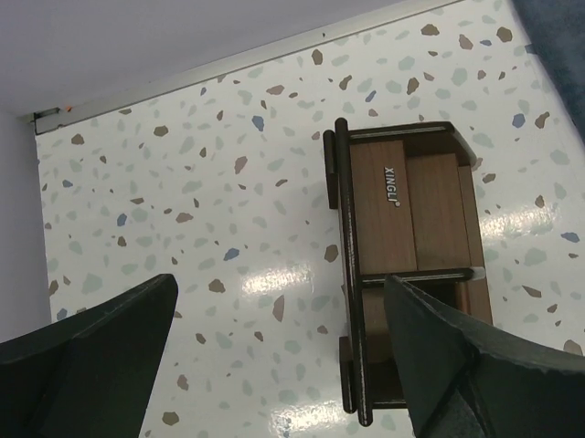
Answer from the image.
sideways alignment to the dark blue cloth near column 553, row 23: right: 0.272 m
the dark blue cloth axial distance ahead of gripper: 0.311 m
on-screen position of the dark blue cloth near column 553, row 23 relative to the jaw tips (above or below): above
